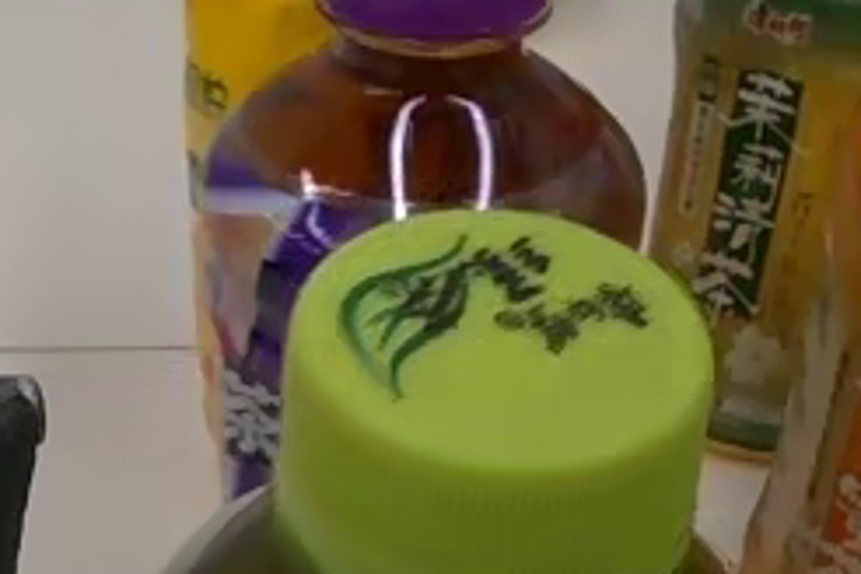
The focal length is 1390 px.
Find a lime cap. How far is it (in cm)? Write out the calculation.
Location: (498, 372)
Edges: (284, 404), (700, 460)
Apparent size = sqrt((700 - 284)^2 + (460 - 404)^2) = 420 px
True size ≈ 2.8 cm
Distance from the camera = focal length * true size / apparent size = 1390 * 2.8 / 420 = 9.3 cm
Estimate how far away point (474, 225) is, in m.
0.10
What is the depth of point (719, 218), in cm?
27.6
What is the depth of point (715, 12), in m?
0.26
